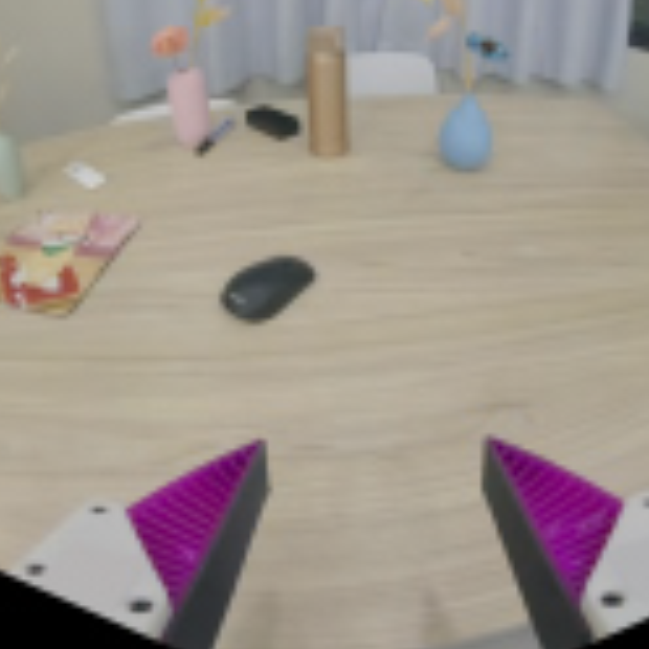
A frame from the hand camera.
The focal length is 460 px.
Taking 0.3 m as the threshold, is the tall brown cylinder located at 327,86 beyond it from the camera? Write 1 for yes and 0 for no.
=> 1
Which object lies further away from the lens, the pale blue rounded vase located at 463,138 or the light wooden table located at 421,348?
=> pale blue rounded vase
What's the camera-distance offset of the colourful packet located at 54,259 beyond the dark computer mouse located at 269,285, in metres? Leave out the unit.
=> 0.092
What's the depth to the surface at 389,531, in metres? Leave out the unit.
=> 0.314
Is the surface at 578,546 or the surface at 295,332 the nearer one?
=> surface at 578,546
What's the z-distance of the surface at 437,60 from the camera, in metres? Leave out the unit.
=> 1.229
camera to the surface at 463,562 distance pls
In metres, please. Leave out the unit.
=> 0.290
Tell me how far into the scene the surface at 28,452 sits, measured from the camera. In metres, please. Leave out the unit.
=> 0.357
